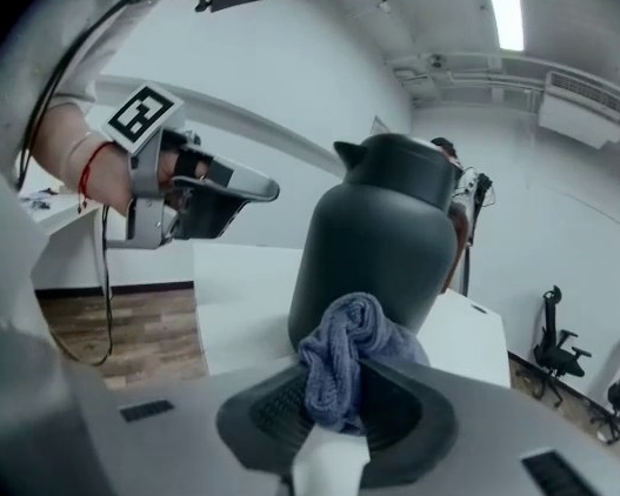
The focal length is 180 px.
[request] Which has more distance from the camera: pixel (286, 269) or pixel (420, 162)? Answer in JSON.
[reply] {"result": "pixel (286, 269)"}
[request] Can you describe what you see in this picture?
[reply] Your gripper is holding a bluish-purple cloth next to a large dark jug on a white table, while another gripper device worn on a person's hand is off to the left in a white-walled room.
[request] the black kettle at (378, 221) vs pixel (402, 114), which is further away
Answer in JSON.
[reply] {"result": "pixel (402, 114)"}
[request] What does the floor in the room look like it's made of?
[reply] Wood or wood-look planks
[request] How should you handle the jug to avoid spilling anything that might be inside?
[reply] Keep it upright and move slowly
